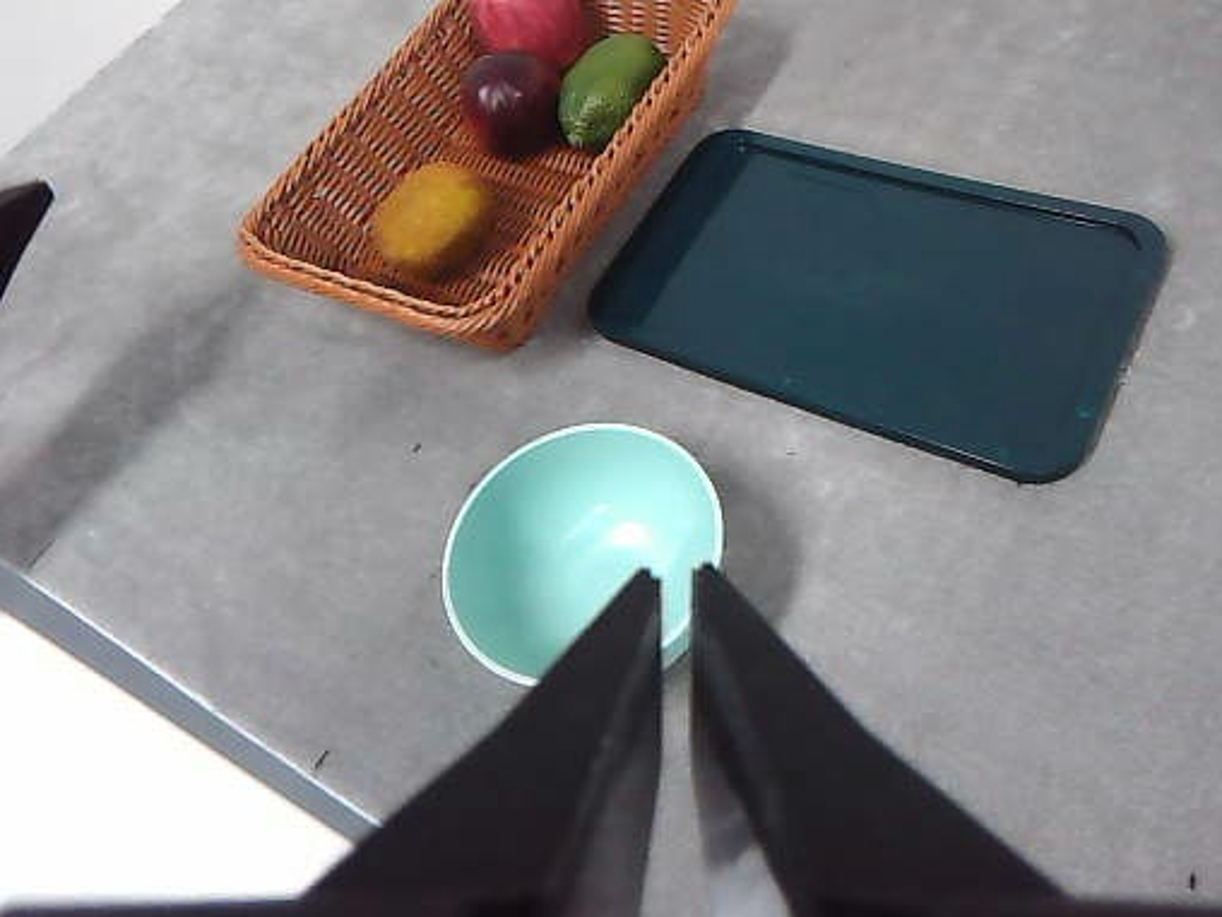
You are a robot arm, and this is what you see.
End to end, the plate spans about 27.0 cm.
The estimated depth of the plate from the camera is 55.5 cm.
